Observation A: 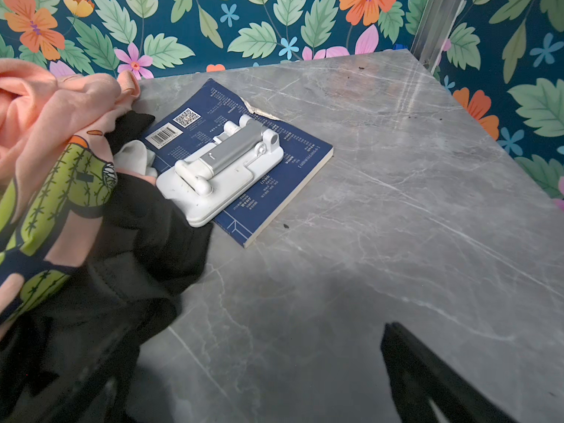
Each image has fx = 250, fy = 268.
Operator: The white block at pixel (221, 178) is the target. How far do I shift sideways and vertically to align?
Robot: Left 1.1 inches, up 0.1 inches
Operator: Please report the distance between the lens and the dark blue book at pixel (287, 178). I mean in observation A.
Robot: 9.0 inches
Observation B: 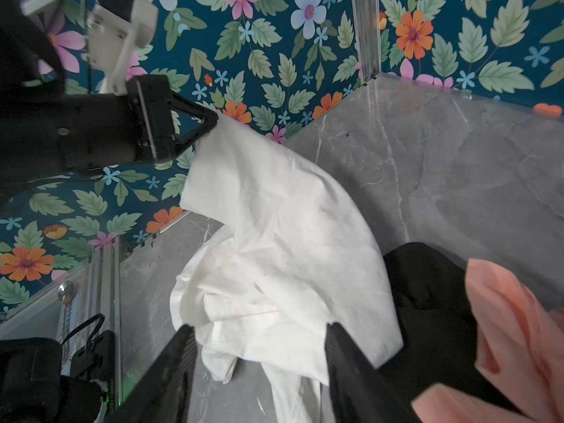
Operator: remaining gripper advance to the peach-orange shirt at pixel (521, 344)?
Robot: 1.9 inches
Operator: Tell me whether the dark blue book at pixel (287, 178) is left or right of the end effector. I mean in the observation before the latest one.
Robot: Right
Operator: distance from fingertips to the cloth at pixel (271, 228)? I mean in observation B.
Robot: 7.8 inches
